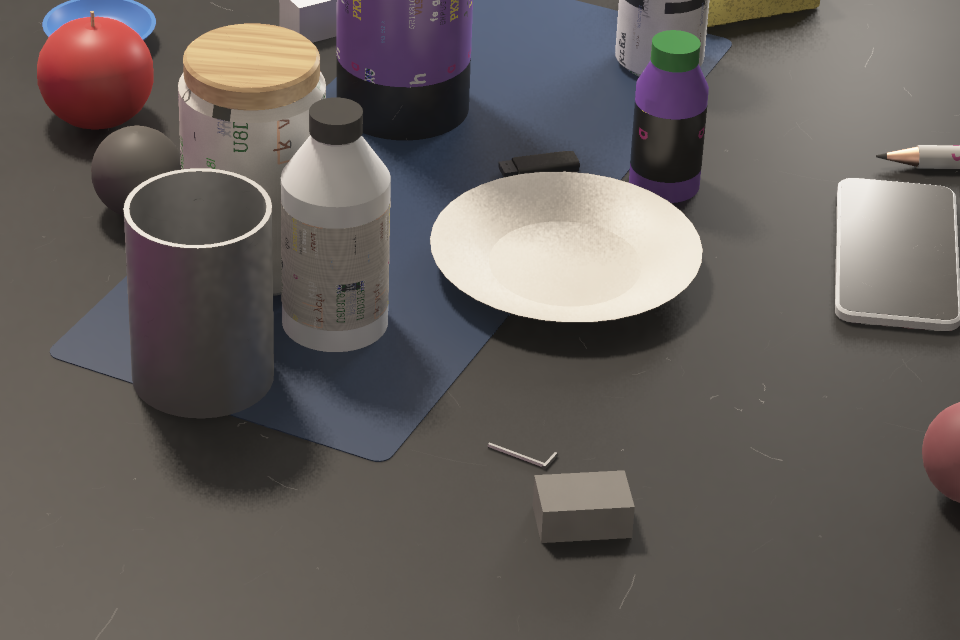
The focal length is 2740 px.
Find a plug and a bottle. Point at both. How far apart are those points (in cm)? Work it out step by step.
Plug: pixel (540, 163), depth ~ 174.7 cm
Bottle: pixel (335, 234), depth ~ 153.9 cm
Offset in the image plane ~ 13.0 cm
Depth offset = 174.7 - 153.9 = 20.8 cm
Total distance = sqrt(offset in the image plane**2 + depth offset**2) = sqrt(13.0**2 + 20.8**2) = 24.5 cm
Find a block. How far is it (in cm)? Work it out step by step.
Location: (583, 506)
Opposite edges: (533, 509), (633, 503)
Span in pixels = sqrt((633 - 533)**2 + (509 - 503)**2) = 100 px
Actual span ~ 5.3 cm
Distance from the camera = focal length * actual span / span in pixels = 2740 * 5.3 / 100 = 145.2 cm
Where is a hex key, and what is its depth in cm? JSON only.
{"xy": [523, 457], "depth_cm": 150.9}
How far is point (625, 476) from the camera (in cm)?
146.8
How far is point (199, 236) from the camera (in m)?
1.553
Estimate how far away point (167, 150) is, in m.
1.671
